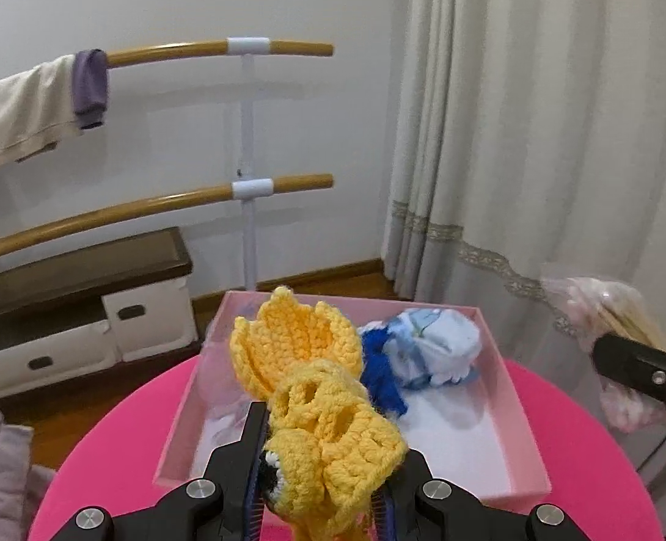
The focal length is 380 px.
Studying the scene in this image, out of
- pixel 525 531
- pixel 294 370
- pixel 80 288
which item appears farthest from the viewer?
pixel 80 288

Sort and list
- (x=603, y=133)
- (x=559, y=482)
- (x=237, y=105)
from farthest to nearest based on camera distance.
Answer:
(x=237, y=105)
(x=603, y=133)
(x=559, y=482)

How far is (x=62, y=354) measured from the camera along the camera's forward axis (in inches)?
40.73

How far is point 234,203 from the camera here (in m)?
1.52

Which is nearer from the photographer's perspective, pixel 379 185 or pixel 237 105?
pixel 237 105

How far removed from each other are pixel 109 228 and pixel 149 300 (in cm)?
39.1

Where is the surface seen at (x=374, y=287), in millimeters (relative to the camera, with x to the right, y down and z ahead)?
(211, 88, 1944)

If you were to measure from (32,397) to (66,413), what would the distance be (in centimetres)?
20.3

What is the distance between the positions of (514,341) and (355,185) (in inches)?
39.42

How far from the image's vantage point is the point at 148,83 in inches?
44.08

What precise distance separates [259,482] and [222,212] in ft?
4.98

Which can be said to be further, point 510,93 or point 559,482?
point 510,93

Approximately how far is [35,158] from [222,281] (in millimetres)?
980

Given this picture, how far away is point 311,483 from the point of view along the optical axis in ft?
0.27

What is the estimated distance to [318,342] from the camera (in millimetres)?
132

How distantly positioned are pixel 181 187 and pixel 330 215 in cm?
72.6

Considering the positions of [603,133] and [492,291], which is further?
[492,291]

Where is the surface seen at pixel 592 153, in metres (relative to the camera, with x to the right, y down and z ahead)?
(0.748, -0.363, 0.879)

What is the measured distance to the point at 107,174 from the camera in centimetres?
119.7

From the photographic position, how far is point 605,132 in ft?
2.67

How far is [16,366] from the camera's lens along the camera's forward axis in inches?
36.82

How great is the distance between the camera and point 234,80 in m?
1.28

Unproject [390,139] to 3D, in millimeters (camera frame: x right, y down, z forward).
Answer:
(277, -637, 1756)
